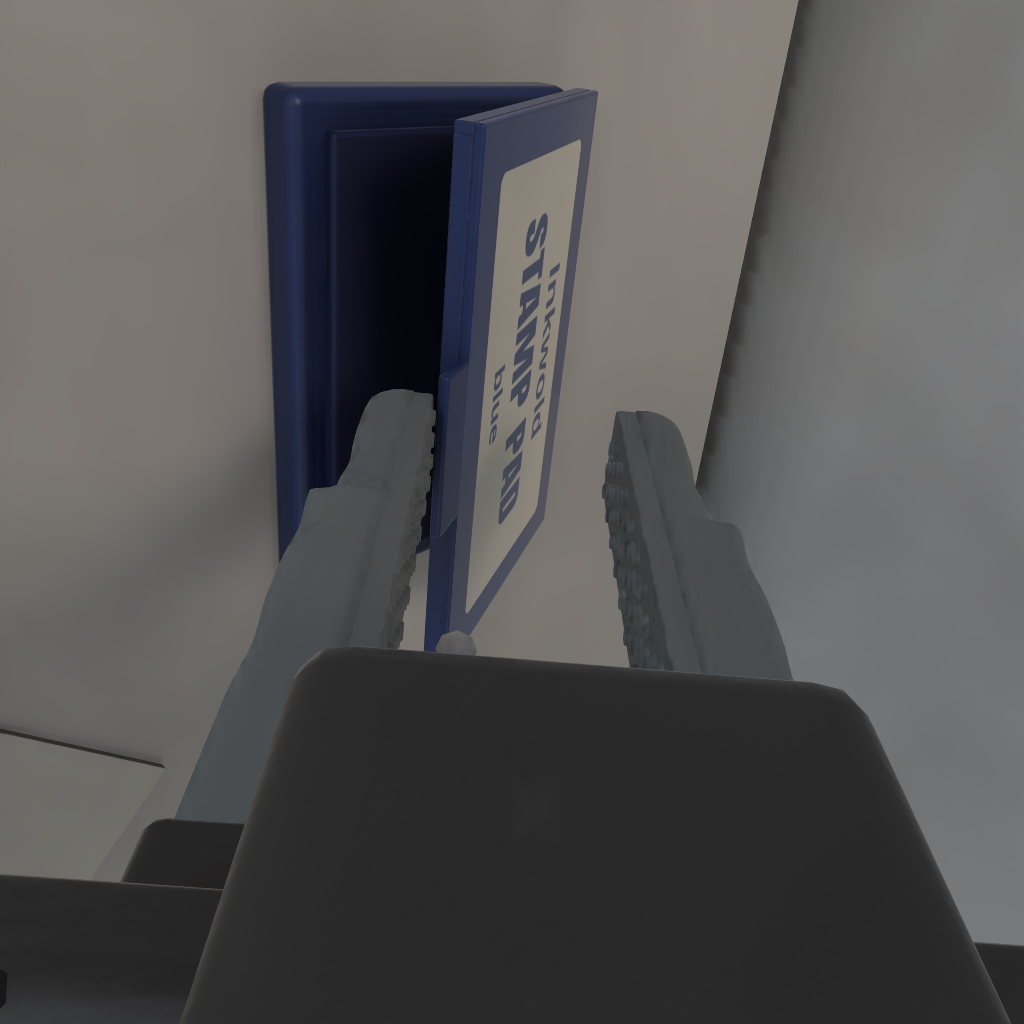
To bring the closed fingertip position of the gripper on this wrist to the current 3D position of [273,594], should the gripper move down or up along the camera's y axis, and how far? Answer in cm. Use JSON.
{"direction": "down", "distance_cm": 2.2}

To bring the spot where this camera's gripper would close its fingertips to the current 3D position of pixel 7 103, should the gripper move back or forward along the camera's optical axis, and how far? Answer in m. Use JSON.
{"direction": "back", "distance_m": 0.026}

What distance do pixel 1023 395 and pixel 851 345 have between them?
55 millimetres

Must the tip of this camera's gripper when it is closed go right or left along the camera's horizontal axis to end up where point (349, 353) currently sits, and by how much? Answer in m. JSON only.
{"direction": "left", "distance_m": 0.035}

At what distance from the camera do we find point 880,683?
342 mm

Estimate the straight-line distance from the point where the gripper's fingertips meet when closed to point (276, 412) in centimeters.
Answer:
5.9

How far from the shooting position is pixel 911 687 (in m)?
0.33

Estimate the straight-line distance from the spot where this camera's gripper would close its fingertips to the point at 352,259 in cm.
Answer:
5.1

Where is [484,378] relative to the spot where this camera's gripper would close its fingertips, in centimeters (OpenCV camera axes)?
(-0.7, -1.3, 0.9)

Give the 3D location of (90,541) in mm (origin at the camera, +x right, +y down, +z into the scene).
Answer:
(-82, 6, 183)

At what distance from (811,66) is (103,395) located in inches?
9.38

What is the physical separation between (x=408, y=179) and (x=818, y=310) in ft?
0.59

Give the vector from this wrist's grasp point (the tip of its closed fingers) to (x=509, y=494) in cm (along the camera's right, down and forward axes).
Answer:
(-0.2, 0.8, 4.9)

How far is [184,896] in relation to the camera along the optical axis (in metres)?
0.06

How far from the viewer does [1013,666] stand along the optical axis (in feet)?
1.00

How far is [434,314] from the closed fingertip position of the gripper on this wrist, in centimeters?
5.1

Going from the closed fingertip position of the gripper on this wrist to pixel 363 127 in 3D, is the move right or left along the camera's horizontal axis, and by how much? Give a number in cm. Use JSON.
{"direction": "left", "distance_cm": 2.9}

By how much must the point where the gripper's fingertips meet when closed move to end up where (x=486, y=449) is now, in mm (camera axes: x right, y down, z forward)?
(-7, 0, 22)

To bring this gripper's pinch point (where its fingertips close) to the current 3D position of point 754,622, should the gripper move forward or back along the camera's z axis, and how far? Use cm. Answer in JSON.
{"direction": "back", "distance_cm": 5.7}

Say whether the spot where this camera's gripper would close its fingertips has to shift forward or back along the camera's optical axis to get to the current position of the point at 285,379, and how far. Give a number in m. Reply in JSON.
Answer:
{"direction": "forward", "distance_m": 0.023}
